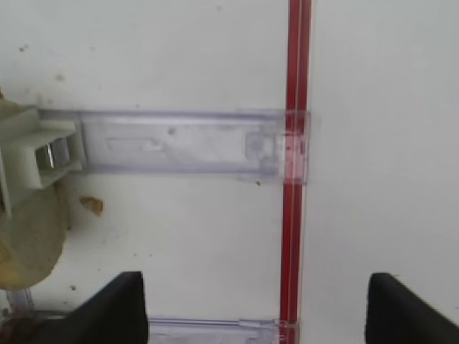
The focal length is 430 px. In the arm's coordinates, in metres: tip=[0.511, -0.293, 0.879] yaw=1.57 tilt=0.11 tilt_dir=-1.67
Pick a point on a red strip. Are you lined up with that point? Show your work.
Red strip: pixel (296, 193)
Going straight down, the gripper lands at: (279, 173)
Offset right in the image: about 0.010 m
Offset up in the image: about -0.011 m
Image right, in the arm's axes = (cos(yaw), sin(yaw)) = (cos(1.57), sin(1.57)) = (0.001, 1.000)
Image up, in the arm's axes = (-sin(yaw), cos(yaw)) = (-1.000, 0.001)
Move = offset right * image right + offset up * image up = 0.010 * (0.001, 1.000) + (-0.011) * (-1.000, 0.001) = (0.011, 0.010) m
Target = tip + move = (0.511, -0.293) + (0.011, 0.010) = (0.522, -0.283) m
Length of the move = sqrt(0.011^2 + 0.010^2) = 0.015 m
Lined up (within 0.02 m)? 0.015 < 0.02, so yes
